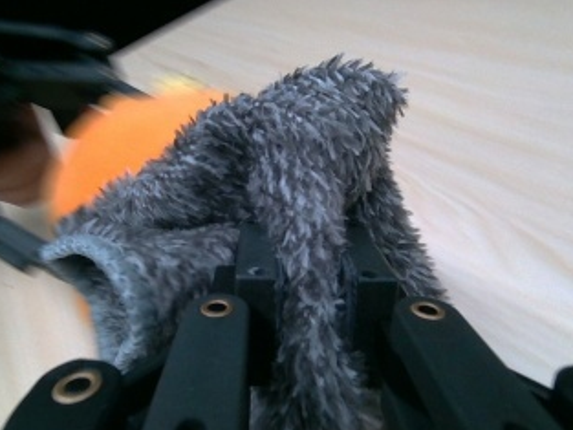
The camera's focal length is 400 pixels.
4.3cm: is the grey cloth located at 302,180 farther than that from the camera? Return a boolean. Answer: true
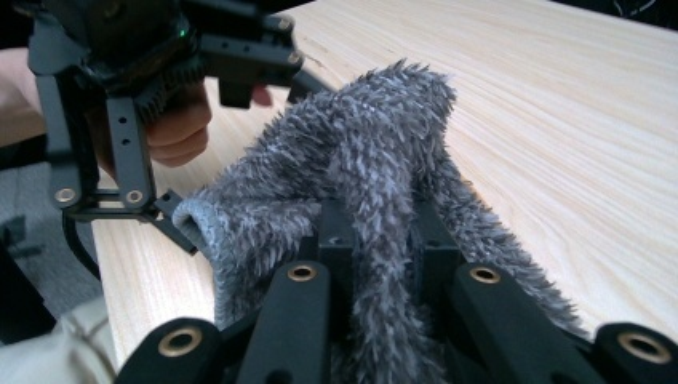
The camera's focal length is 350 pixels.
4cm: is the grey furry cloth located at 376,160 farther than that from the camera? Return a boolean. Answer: true
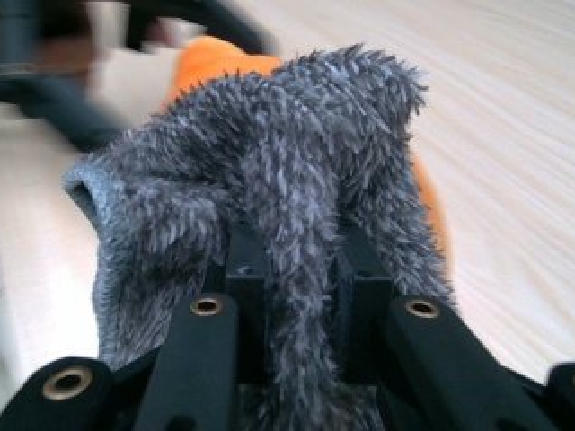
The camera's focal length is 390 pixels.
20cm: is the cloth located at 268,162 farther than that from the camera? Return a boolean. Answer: false
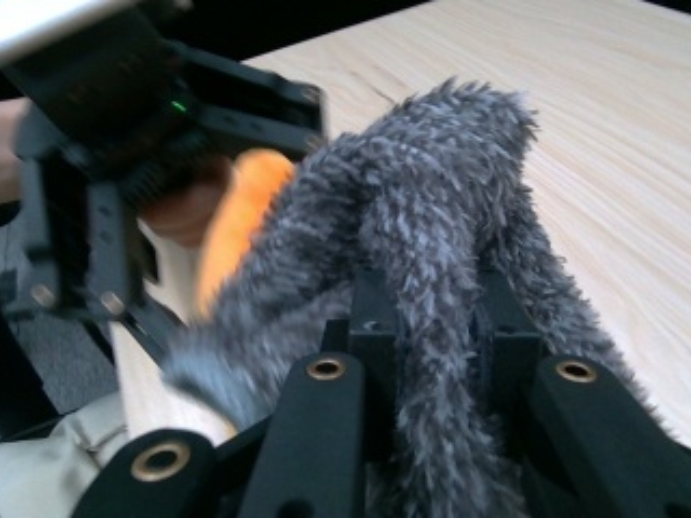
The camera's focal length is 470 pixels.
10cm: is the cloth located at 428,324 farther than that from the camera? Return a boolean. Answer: false
